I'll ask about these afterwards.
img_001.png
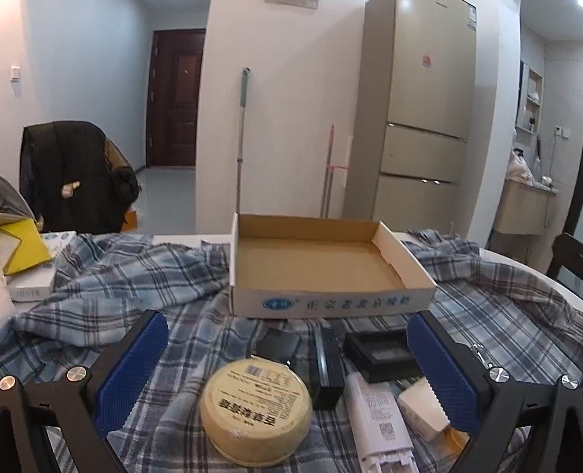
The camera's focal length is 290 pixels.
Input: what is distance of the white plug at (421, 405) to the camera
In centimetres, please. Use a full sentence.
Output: The camera sees the white plug at (421, 405) at a depth of 18.3 centimeters.
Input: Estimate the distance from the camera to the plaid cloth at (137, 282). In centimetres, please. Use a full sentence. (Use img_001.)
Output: The plaid cloth at (137, 282) has a depth from the camera of 28.7 centimeters.
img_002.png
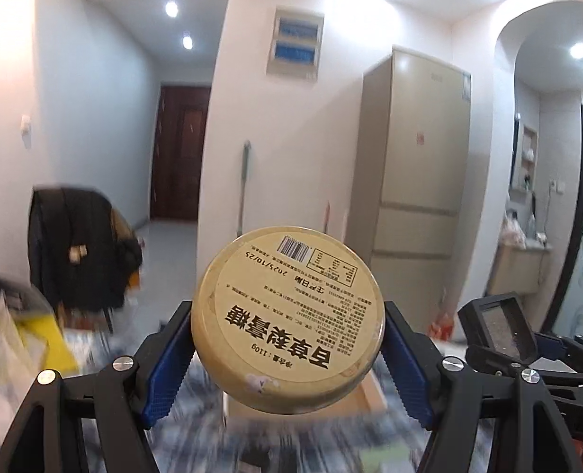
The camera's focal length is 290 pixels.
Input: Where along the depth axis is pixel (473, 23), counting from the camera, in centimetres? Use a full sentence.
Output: Pixel (473, 23) has a depth from the camera of 136.3 centimeters.
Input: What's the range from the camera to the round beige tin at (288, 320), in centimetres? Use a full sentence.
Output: The distance between the lens and the round beige tin at (288, 320) is 9.0 centimeters.
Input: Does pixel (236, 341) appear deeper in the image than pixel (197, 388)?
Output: No.
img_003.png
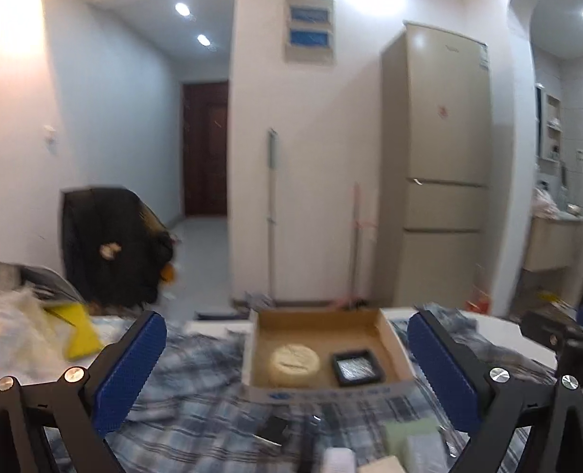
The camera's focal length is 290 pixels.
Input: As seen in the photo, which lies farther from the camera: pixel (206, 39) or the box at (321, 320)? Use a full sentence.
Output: From the camera's viewpoint, the farther of pixel (206, 39) and the box at (321, 320) is pixel (206, 39).
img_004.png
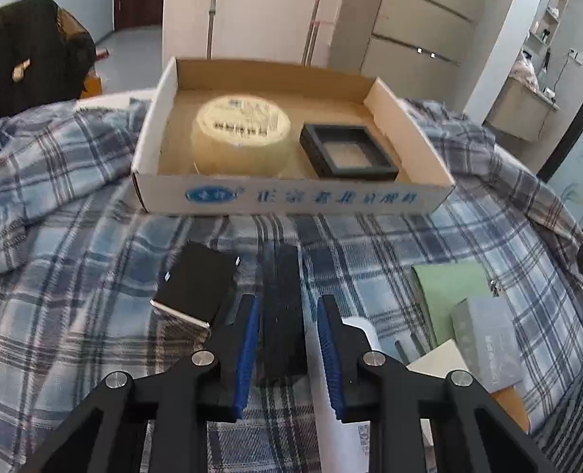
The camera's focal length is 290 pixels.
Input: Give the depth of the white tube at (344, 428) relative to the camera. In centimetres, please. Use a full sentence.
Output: From the viewpoint of this photo, the white tube at (344, 428) is 10.8 centimeters away.
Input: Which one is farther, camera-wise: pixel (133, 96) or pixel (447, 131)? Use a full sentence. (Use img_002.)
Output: Comparing pixel (133, 96) with pixel (447, 131), the object at greater depth is pixel (133, 96).
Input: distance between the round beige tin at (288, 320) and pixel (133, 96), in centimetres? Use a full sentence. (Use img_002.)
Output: The round beige tin at (288, 320) and pixel (133, 96) sit about 380.2 centimeters from each other.
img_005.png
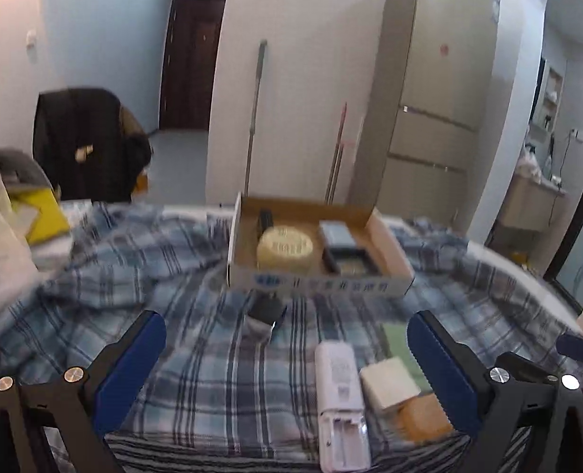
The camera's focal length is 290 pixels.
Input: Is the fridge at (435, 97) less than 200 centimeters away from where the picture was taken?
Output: Yes.
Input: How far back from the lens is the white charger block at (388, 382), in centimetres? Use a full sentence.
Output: The white charger block at (388, 382) lies at roughly 23.5 centimeters from the camera.
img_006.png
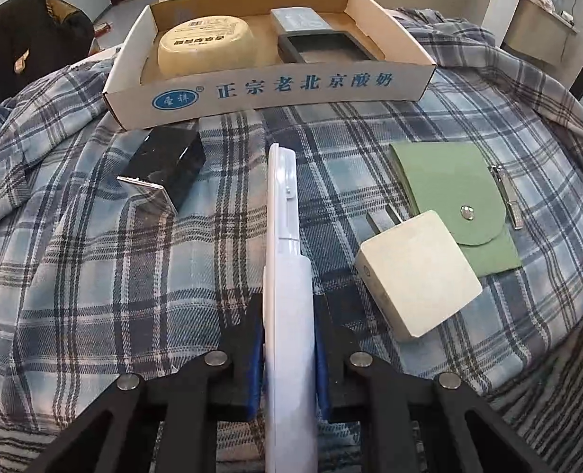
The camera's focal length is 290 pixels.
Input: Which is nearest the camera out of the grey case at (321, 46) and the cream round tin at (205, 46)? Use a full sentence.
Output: Checking the grey case at (321, 46) against the cream round tin at (205, 46), the one with less depth is the cream round tin.
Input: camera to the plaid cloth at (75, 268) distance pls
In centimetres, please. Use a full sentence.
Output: The distance between the lens and the plaid cloth at (75, 268) is 13.2 centimeters.
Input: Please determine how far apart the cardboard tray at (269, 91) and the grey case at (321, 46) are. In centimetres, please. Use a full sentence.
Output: The cardboard tray at (269, 91) and the grey case at (321, 46) sit about 9.7 centimeters from each other.
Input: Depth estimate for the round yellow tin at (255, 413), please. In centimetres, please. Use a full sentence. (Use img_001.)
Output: The camera is separated from the round yellow tin at (255, 413) by 14.7 centimeters.
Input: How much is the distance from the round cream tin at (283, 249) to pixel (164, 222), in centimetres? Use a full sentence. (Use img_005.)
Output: The segment joining the round cream tin at (283, 249) and pixel (164, 222) has a length of 18.6 centimeters.
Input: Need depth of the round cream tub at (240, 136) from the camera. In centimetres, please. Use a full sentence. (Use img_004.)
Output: The scene depth at the round cream tub at (240, 136) is 17.2 centimeters.
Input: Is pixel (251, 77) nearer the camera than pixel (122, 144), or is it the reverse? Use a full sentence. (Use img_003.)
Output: Of pixel (251, 77) and pixel (122, 144), the lower depth value goes to pixel (251, 77).
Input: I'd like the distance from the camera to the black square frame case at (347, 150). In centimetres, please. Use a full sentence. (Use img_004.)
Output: The black square frame case at (347, 150) appears at a camera distance of 25.8 centimeters.
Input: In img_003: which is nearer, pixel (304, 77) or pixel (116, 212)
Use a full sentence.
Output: Of pixel (304, 77) and pixel (116, 212), the lower depth value goes to pixel (116, 212).
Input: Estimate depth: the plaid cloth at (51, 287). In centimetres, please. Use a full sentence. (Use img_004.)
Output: In camera coordinates, the plaid cloth at (51, 287) has a depth of 13.3 centimeters.
